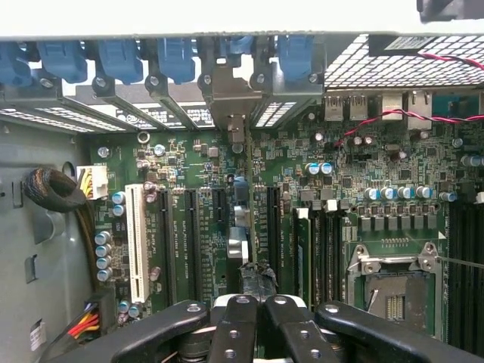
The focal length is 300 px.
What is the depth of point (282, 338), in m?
0.086
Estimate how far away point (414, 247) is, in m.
0.233
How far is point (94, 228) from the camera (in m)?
0.222
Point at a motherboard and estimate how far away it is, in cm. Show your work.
Location: (342, 217)
Opposite edges: (96, 211), (450, 226)
Span in the image = √((450 − 96)² + (226 − 211)²) = 354 px
Actual span ≈ 27.6 cm
Distance = focal length × actual span / span in the image = 300 × 27.6 / 354 = 23.4 cm
